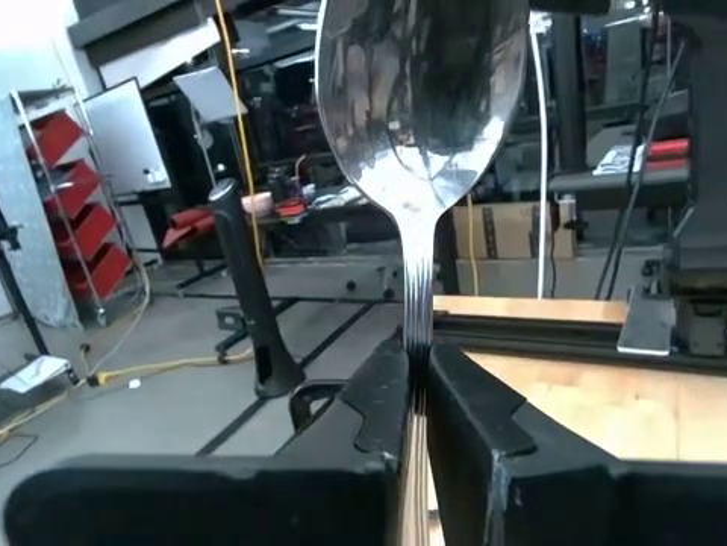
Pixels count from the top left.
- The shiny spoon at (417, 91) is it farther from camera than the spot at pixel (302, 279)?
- no
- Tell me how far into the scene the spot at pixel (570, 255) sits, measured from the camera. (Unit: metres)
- 3.046 m
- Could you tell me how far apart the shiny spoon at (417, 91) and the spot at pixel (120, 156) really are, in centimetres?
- 439.3 cm
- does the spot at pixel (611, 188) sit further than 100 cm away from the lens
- no
